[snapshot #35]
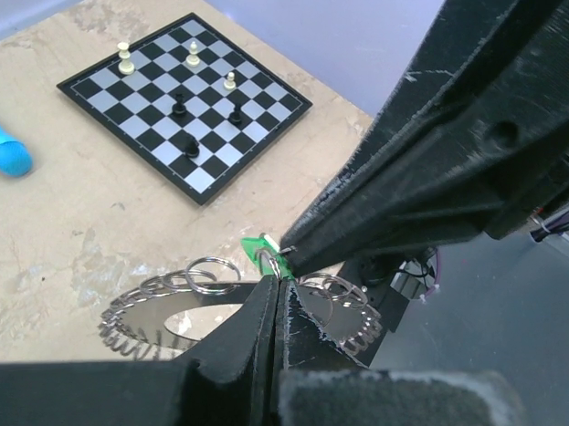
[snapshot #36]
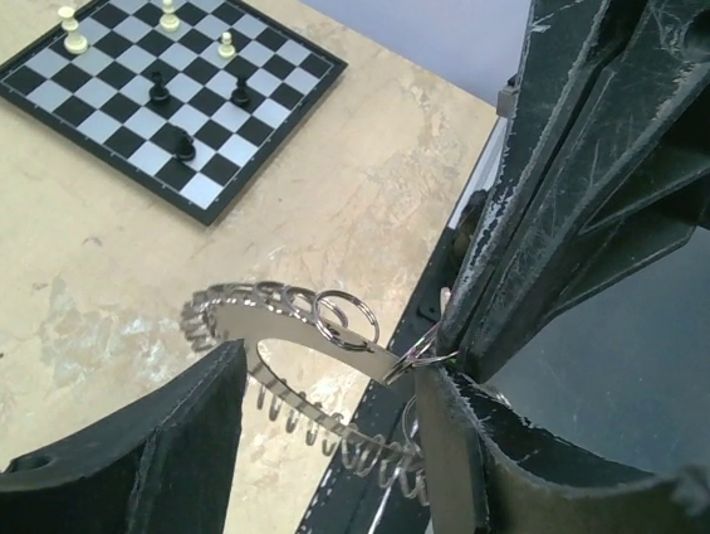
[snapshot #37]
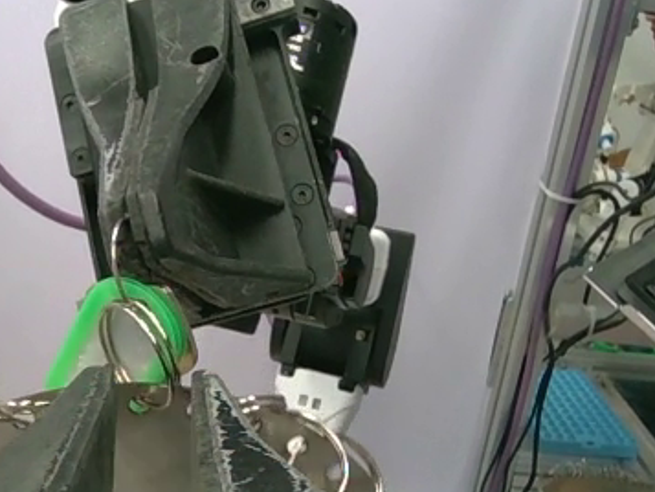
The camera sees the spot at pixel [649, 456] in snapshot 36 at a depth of 60.7 cm.
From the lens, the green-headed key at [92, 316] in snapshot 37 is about 14.7 cm away.
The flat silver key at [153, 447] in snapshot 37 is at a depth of 14.2 cm.
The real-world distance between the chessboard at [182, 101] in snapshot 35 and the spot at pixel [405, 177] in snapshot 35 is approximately 64.0 cm.
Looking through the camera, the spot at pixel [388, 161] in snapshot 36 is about 71.3 cm away.
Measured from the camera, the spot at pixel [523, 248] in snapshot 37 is 77.7 cm away.
